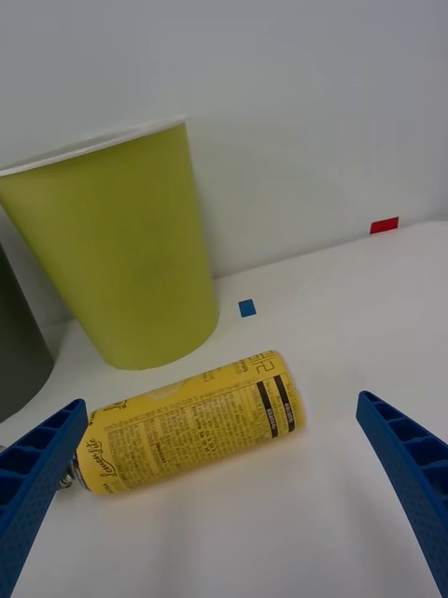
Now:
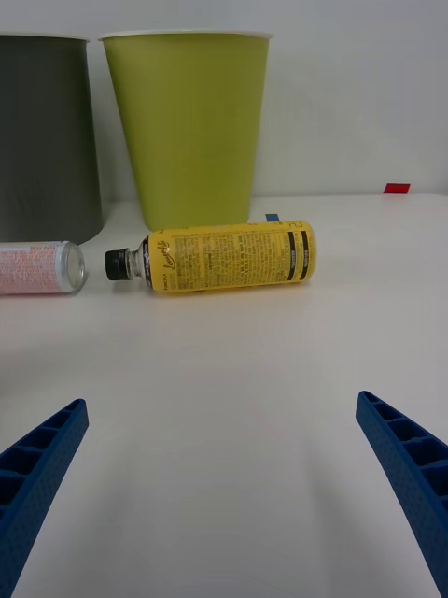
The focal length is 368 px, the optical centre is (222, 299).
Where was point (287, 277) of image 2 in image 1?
[271, 437]
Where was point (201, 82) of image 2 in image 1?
[105, 205]
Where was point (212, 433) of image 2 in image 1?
out of view
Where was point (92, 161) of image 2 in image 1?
[14, 306]
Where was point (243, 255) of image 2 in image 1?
[202, 433]
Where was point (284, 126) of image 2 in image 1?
[235, 195]
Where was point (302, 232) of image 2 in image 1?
[276, 377]
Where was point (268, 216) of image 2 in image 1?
[242, 305]
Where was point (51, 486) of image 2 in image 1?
on the gripper
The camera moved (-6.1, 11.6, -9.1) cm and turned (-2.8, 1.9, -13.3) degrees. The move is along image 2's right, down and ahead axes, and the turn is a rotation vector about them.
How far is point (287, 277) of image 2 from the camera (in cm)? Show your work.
Match in image 1: (271, 437)
Lens distortion: small
Without the rotation = (271, 437) rotated by (2.8, -1.9, 13.3) degrees = (228, 423)
Disparity in y = 423 - 277 = 146 px
Pixels from centre = 423 - 299 = 124 px
Depth = (focal length × move down - pixels from centre × move ahead) / disparity = (368 × 11.6 - 124 × (-9.1)) / 146 = (4268.8 - (-1128.4)) / 146 = 5397.2 / 146 = 37.0 cm
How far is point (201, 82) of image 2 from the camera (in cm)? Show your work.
Match in image 1: (105, 205)
Lens distortion: small
Without the rotation = (105, 205) rotated by (2.8, -1.9, 13.3) degrees = (117, 158)
Disparity in x = 117 - 201 = -84 px
Pixels from centre = 117 - 222 = -105 px
Depth = (focal length × move right - pixels from centre × move ahead) / disparity = (368 × (-6.1) - (-105) × (-9.1)) / (-84) = (-2244.8 - 955.5) / (-84) = -3200.3 / (-84) = 38.1 cm
